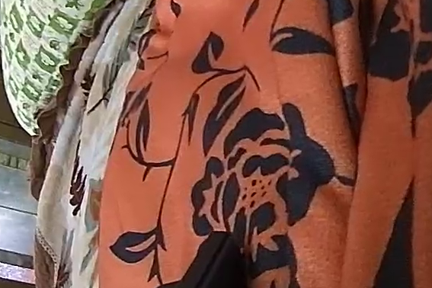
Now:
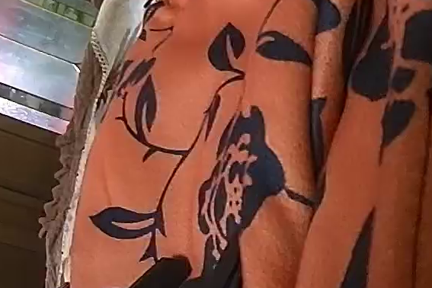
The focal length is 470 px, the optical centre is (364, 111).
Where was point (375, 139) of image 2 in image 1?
moved
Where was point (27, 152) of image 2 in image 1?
out of view
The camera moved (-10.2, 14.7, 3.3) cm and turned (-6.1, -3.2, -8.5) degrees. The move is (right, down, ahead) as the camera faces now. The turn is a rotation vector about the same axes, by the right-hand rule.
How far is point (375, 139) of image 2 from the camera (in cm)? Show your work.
Same point in image 1: it moved, so can't triangulate
Estimated depth ≈ 7.7 cm
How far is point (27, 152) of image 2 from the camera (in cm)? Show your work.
Same point in image 1: out of view, so can't triangulate
Estimated depth ≈ 86.0 cm
